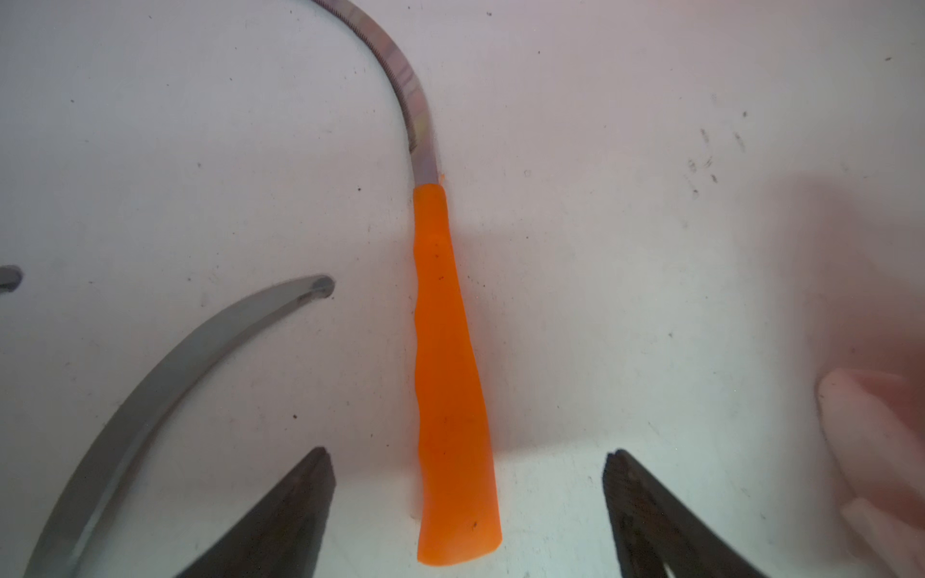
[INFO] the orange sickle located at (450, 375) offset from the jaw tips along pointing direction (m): 0.038
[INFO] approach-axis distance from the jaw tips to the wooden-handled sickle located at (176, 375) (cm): 3.8
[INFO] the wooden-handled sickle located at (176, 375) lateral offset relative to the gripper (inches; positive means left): 4.6
